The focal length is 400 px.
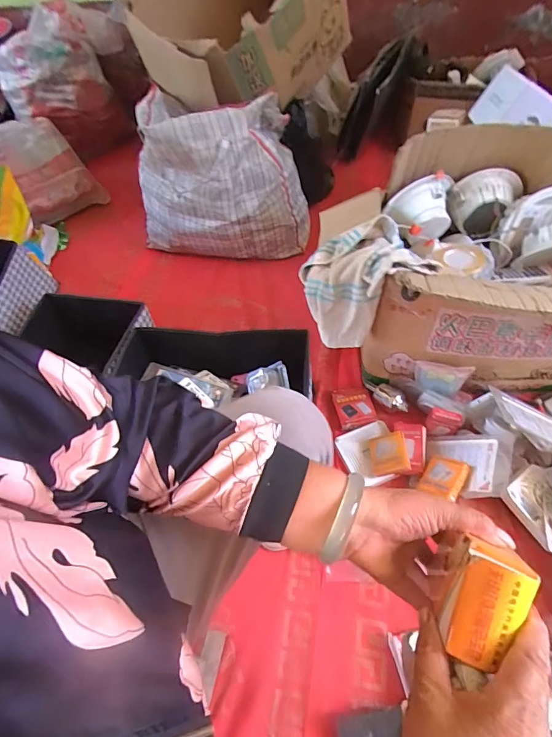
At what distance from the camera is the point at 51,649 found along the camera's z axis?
0.195 m

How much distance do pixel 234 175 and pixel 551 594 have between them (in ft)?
3.843

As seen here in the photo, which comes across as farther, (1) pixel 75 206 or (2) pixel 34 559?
(1) pixel 75 206

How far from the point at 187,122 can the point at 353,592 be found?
1151 millimetres

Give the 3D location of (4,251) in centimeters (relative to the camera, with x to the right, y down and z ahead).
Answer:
(-77.6, -33.3, 113.2)

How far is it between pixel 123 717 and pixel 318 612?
0.584 m

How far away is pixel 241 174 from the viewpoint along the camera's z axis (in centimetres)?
108.7

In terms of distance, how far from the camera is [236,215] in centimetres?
115.9

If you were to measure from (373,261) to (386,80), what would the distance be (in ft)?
3.319

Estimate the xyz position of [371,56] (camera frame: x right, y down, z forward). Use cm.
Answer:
(36.5, -119.0, 151.3)

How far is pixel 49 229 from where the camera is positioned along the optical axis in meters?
1.504

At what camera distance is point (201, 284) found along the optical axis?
1.344m

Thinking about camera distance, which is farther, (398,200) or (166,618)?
(398,200)

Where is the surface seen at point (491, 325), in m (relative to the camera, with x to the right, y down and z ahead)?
(0.409, -0.081, 0.751)

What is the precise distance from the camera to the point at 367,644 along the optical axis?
2.246ft

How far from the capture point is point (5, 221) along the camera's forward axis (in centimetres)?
152.3

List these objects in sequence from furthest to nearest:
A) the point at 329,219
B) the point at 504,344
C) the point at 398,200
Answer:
the point at 329,219 > the point at 398,200 > the point at 504,344

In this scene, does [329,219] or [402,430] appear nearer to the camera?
[402,430]

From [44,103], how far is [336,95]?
141.8cm

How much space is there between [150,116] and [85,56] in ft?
4.475

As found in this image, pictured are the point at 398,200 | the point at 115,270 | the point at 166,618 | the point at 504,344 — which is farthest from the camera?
the point at 115,270

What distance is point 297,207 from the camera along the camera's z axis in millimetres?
1299

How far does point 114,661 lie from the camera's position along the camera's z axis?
227 mm
